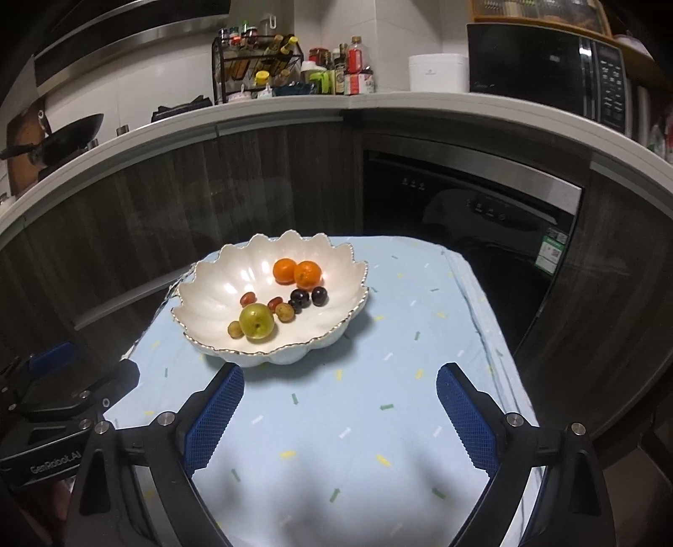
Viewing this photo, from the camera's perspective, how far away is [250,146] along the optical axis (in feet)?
1.807

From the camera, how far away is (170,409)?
0.813 ft

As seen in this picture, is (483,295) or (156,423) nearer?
(156,423)

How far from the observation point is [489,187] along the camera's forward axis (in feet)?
1.404

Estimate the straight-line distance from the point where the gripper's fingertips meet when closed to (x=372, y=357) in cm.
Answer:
20.1

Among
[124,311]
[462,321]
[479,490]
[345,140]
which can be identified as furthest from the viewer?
[345,140]

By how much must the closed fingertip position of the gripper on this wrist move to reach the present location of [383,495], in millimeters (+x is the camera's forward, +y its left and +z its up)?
(49, -39, -151)

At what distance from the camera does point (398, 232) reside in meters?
0.713

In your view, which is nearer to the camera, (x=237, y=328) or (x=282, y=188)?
(x=237, y=328)

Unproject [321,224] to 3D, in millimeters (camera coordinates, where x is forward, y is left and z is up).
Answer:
(800, 60, 204)

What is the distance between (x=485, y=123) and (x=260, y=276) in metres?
0.518

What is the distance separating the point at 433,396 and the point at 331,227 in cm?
66.2

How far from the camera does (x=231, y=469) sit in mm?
199

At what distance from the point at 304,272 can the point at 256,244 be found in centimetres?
12.5

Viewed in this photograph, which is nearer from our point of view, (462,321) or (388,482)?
(388,482)

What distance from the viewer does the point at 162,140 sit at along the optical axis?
0.415m

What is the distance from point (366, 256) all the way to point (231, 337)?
0.992 ft

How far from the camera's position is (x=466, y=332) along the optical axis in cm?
33.6

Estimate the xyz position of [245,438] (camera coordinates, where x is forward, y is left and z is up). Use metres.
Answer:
(0.231, 0.101, -0.159)

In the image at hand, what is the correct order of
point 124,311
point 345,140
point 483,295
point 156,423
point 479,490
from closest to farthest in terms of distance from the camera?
point 156,423, point 479,490, point 483,295, point 124,311, point 345,140

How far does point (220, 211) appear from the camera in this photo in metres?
0.597

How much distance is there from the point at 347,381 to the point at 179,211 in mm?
559

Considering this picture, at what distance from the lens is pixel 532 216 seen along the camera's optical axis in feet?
1.197

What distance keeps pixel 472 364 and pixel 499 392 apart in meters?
0.054

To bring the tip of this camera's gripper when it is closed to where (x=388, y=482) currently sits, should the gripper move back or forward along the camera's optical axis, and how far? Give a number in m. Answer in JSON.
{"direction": "forward", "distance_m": 0.060}

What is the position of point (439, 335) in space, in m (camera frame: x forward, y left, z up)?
(0.337, -0.138, -0.064)

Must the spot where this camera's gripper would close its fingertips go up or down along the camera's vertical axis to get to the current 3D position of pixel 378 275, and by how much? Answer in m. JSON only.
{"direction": "up", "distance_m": 0.061}
